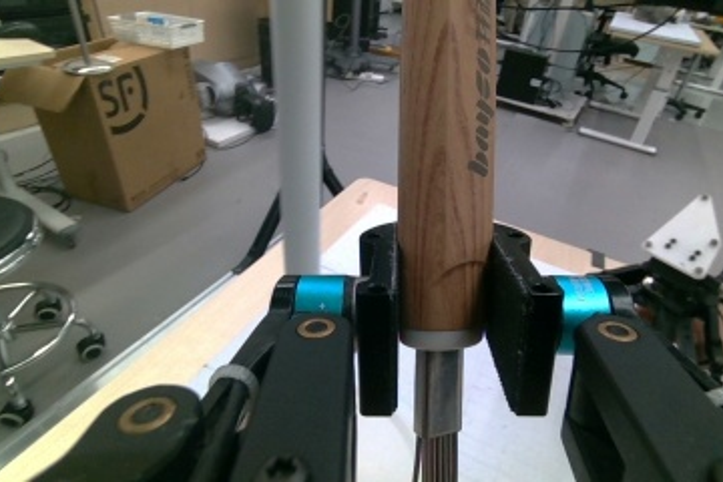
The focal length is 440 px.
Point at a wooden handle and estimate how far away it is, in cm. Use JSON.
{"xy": [448, 79], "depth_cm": 8.9}
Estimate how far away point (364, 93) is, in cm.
317.0
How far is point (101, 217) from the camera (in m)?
1.658
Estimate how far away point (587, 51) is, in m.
3.302
